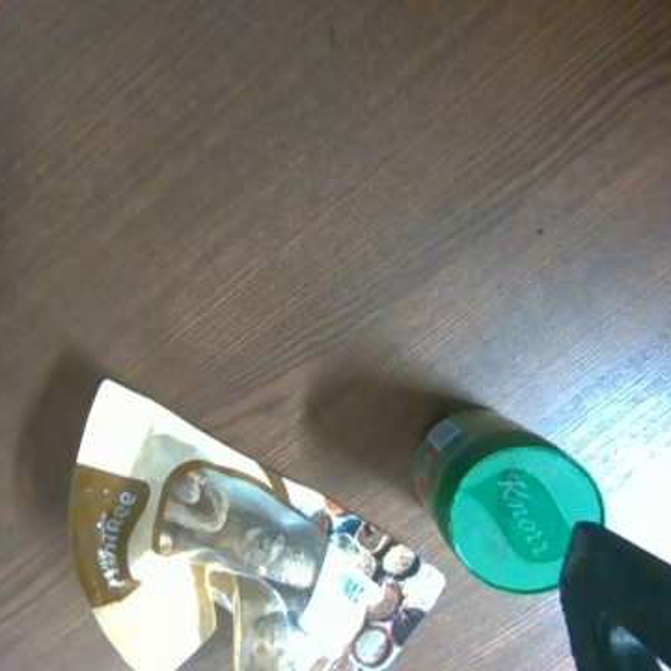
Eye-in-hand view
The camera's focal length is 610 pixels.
A cursor meant for the snack pouch was placed on the green-lidded jar by mistake. Which direction, as seen in this photo, corrects it: left or right?
Options: left | right
left

When swapping the snack pouch and the green-lidded jar, which object travels toward the left of the frame: the green-lidded jar or the snack pouch?
Options: the green-lidded jar | the snack pouch
the green-lidded jar

